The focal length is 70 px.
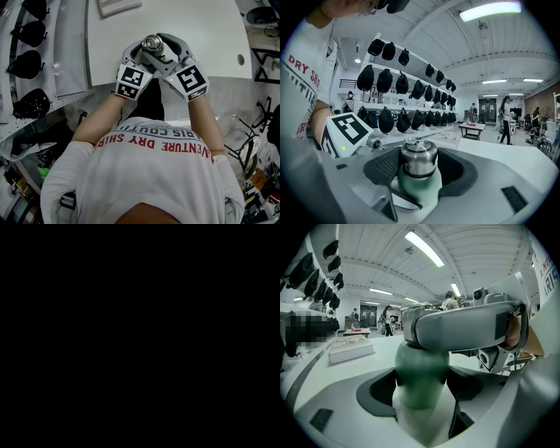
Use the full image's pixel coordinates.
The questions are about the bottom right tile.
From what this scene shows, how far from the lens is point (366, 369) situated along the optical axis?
5.77 inches

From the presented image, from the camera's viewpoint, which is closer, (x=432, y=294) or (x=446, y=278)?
(x=446, y=278)

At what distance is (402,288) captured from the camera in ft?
10.774

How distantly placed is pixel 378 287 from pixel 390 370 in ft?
15.328

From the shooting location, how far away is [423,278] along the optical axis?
2369 mm

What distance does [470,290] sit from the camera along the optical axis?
259.1 cm

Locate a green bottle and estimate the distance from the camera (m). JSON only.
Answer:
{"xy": [422, 377], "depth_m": 0.076}

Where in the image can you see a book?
(352,348)

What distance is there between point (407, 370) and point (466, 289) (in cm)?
431.0

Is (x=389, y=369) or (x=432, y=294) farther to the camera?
(x=432, y=294)

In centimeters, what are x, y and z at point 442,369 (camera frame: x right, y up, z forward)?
(2.9, -4.6, 8.1)

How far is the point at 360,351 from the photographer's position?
19.1 centimetres

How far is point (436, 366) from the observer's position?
76mm

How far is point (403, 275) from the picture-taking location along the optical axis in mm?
2126

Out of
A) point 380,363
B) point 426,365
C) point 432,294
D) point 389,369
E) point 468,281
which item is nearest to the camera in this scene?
point 426,365

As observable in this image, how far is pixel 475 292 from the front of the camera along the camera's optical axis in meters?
0.083

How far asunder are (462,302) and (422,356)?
16.061 ft

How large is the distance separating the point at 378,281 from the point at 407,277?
1.475 m

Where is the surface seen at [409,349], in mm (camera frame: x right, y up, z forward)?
(-13, -17, 78)
